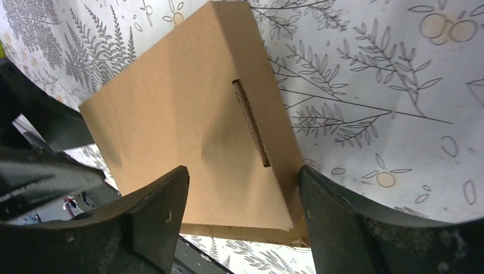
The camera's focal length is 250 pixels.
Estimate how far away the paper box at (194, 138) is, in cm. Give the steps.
Real size ≈ 14.2 cm
Endpoints: (159, 41), (230, 238)
Apparent size = sqrt((230 - 159)^2 + (238 - 41)^2) = 209 px
Distance from the camera = focal length * real size / apparent size = 250 * 14.2 / 209 = 17.0 cm
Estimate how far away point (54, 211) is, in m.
0.555
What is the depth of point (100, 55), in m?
0.245
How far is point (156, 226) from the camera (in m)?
0.096
